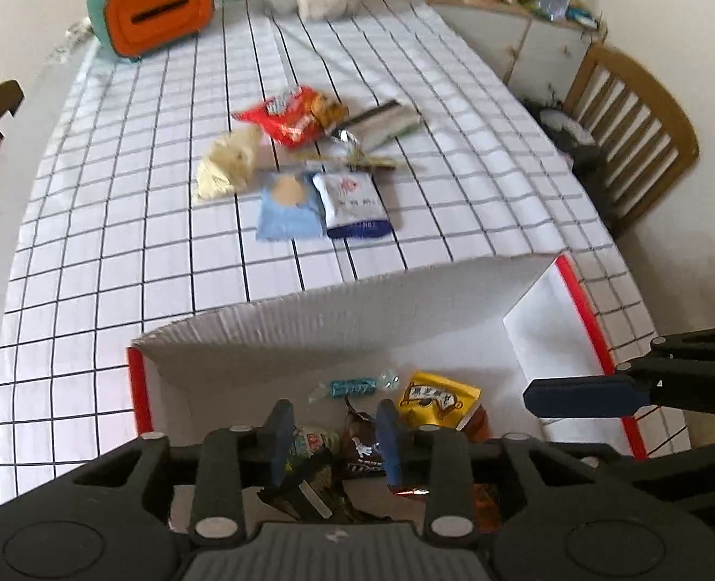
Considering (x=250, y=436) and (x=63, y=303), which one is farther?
(x=63, y=303)

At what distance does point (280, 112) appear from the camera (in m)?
0.410

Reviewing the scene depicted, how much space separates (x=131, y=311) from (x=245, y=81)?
356 millimetres

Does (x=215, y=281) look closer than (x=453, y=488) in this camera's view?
No

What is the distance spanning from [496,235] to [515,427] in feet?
0.633

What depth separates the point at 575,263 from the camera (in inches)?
15.13

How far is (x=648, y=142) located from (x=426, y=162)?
83.0 centimetres

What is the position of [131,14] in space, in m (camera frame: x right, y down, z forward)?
(-0.332, -0.429, 0.429)

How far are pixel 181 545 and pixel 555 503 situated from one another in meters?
0.066

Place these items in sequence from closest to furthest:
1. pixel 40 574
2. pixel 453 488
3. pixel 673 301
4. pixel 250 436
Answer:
1. pixel 40 574
2. pixel 453 488
3. pixel 250 436
4. pixel 673 301

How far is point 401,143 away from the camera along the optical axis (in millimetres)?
445

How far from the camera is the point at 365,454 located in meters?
0.242

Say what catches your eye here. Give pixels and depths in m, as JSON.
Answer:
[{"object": "checked tablecloth", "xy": [125, 214], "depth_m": 0.357}, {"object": "cardboard box", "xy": [340, 321], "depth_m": 0.249}]

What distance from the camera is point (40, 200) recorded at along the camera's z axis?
0.357 meters

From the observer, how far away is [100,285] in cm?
31.7

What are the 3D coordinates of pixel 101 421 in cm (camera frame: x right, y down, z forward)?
(-20.4, 10.2, 26.0)

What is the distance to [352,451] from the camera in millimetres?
250

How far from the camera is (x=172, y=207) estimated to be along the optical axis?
14.42 inches
